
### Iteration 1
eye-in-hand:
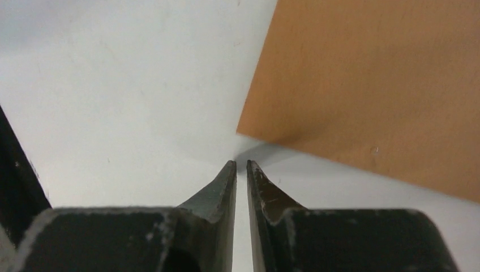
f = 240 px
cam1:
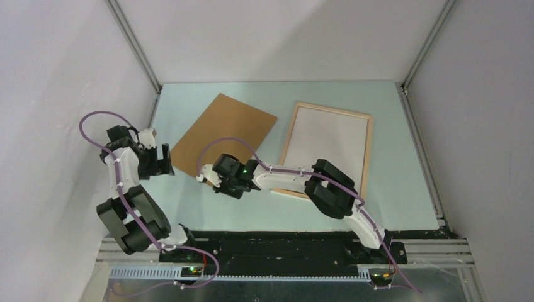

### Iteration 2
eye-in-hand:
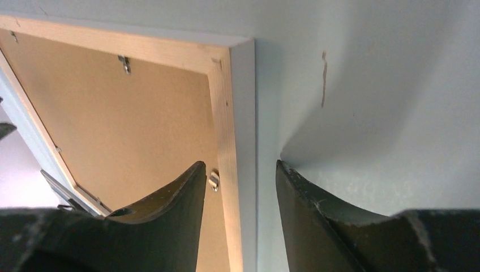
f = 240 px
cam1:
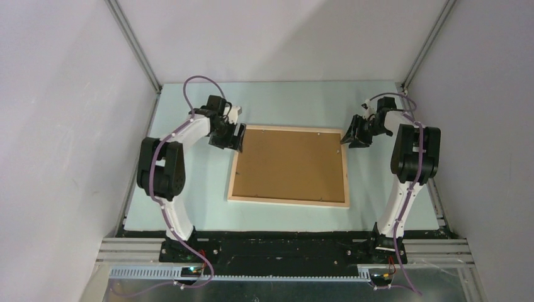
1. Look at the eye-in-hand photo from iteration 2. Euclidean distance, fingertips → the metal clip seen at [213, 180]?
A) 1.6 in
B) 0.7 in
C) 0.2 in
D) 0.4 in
A)
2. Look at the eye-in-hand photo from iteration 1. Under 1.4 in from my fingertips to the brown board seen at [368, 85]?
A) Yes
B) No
B)
